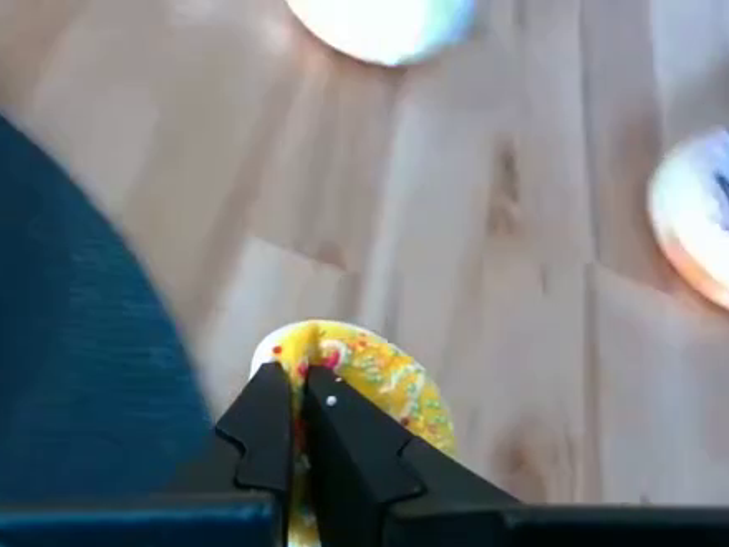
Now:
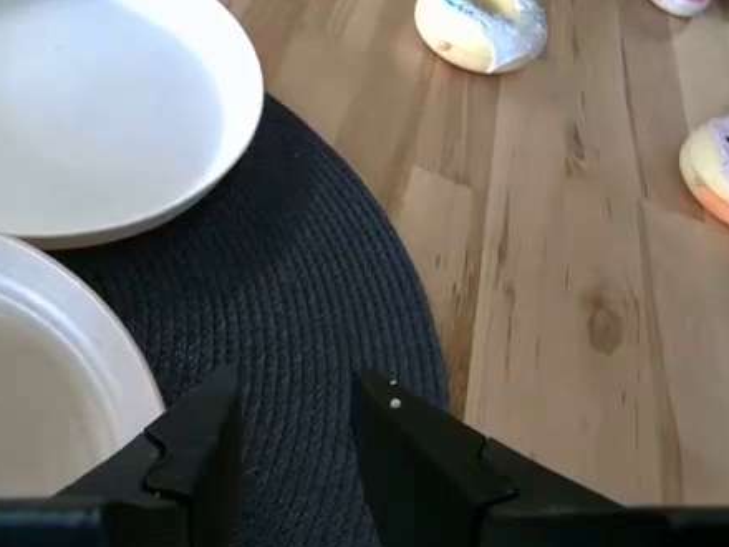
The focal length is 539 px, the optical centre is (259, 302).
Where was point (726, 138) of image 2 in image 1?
[717, 176]
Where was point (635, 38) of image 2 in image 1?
[601, 0]
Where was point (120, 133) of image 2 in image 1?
out of view
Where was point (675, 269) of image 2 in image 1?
[631, 380]
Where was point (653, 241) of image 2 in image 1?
[605, 334]
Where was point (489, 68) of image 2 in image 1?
[389, 59]
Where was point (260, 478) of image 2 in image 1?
out of view
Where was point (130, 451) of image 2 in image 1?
on the gripper
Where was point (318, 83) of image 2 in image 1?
[111, 94]
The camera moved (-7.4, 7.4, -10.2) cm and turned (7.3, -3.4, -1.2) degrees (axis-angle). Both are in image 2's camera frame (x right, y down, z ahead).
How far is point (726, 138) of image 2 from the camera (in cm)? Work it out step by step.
Match in image 1: (717, 176)
Lens distortion: too large to triangulate
Depth ~ 30.6 cm
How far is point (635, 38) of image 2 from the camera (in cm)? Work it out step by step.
Match in image 1: (601, 0)
Lens distortion: small
Corrected for the turn = (601, 0) rotated by (-7.3, 3.4, 1.2) degrees = (631, 82)
Disparity in y = 82 - 38 = 44 px
Pixels from centre = 82 - 302 = -220 px
Depth = (focal length * move down - pixels from centre * move ahead) / disparity = (539 * 7.4 - (-220) * (-10.2)) / 44 = (3988.6 - 2244) / 44 = 1744.6 / 44 = 39.6 cm
